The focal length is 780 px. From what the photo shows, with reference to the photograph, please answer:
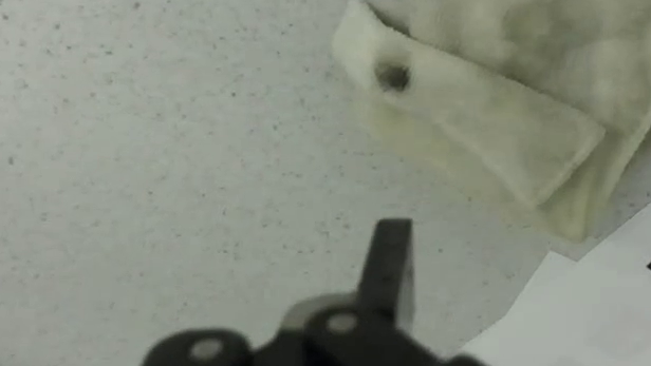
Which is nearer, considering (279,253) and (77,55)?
(77,55)

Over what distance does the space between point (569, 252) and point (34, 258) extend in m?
0.282

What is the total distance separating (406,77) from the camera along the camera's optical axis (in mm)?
343

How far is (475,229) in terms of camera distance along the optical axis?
40.5cm

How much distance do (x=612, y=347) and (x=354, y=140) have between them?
8.26 inches

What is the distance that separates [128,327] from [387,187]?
0.580ft

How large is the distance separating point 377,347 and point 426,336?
357 millimetres

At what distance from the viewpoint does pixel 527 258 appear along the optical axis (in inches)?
16.30

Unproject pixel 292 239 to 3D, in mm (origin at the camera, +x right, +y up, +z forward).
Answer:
(-16, -30, 420)

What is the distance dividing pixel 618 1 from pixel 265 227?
0.694 feet

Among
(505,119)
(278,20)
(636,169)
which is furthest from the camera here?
(636,169)

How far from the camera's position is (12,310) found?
46.6 cm

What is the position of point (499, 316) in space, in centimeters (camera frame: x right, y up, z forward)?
(10.0, -7.8, 44.3)

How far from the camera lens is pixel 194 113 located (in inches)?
14.88

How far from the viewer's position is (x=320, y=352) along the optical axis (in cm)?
11.2

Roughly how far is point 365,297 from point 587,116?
226 millimetres

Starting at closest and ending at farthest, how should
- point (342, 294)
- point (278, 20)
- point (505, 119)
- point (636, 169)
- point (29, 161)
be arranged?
1. point (505, 119)
2. point (278, 20)
3. point (636, 169)
4. point (29, 161)
5. point (342, 294)

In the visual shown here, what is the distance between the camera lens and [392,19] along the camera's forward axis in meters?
0.338

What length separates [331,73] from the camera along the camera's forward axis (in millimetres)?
358

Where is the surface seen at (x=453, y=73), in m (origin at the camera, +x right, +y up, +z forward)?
(0.056, 0.048, 0.336)

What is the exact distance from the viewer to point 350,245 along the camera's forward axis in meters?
0.419

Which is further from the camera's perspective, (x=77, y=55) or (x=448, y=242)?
(x=448, y=242)

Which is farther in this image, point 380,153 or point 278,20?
point 380,153
